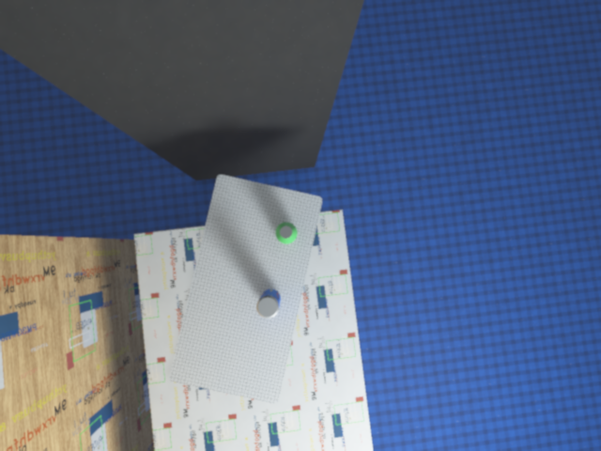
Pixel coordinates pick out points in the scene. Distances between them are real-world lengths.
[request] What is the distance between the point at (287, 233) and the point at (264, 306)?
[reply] About 18.0 centimetres
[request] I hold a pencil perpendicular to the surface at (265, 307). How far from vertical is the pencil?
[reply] About 0 degrees
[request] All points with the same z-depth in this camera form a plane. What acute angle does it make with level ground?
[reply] About 4 degrees
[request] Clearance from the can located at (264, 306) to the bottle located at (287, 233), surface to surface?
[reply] About 12.6 centimetres
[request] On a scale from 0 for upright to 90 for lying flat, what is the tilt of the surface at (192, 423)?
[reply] About 90 degrees
